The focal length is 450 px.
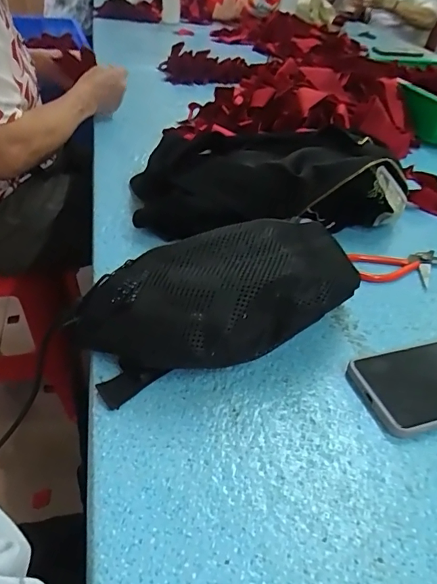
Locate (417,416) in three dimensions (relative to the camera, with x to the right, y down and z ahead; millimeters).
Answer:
(154, 96, 357)

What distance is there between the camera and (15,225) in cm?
77.0

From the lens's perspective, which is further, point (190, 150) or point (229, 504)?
point (190, 150)

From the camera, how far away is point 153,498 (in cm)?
30.0

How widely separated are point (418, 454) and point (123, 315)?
248 mm

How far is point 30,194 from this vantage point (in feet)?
2.469

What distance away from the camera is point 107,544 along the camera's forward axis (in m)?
0.275

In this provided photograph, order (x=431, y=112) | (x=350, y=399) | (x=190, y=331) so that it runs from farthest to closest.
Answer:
1. (x=431, y=112)
2. (x=350, y=399)
3. (x=190, y=331)

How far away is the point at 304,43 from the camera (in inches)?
54.01

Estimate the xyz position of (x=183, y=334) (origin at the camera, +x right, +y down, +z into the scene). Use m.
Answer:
(-0.026, 0.032, 0.342)

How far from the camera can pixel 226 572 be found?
27.0 centimetres

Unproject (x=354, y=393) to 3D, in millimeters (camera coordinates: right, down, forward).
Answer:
(114, 85, 383)

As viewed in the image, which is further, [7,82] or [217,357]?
[7,82]

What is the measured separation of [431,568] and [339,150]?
0.452m

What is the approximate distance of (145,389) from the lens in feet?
1.197

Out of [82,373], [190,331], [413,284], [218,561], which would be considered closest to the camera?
[218,561]

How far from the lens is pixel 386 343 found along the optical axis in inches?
17.01

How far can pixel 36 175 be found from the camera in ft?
2.500

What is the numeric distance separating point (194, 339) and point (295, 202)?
10.04 inches

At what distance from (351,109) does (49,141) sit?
1.511ft

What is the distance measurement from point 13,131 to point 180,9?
128.9 cm

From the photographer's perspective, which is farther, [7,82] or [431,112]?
[431,112]

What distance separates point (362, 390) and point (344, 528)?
0.391 ft
